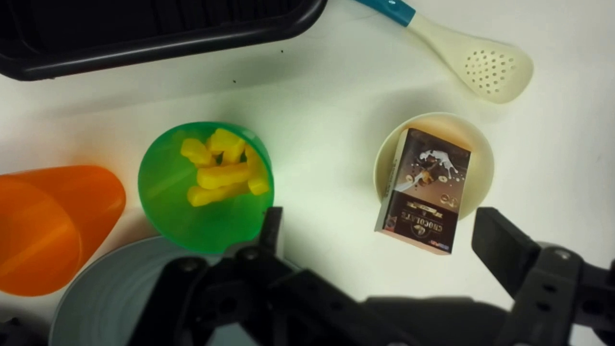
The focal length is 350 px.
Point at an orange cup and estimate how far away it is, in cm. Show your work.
Position in the image: (63, 202)
Endpoints: (62, 167), (62, 286)
Apparent span = 286 − 167 = 119 px
True span ≈ 7.8 cm
Depth = focal length × true span / apparent span = 350 × 7.8 / 119 = 22.9 cm
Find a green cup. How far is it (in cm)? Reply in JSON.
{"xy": [221, 224], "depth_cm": 23.3}
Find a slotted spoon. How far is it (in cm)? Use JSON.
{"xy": [492, 65], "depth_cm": 24.6}
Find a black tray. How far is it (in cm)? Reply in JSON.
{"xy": [65, 36], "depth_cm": 25.3}
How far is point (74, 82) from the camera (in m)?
0.257
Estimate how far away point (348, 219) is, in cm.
28.9
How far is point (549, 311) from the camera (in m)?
0.083
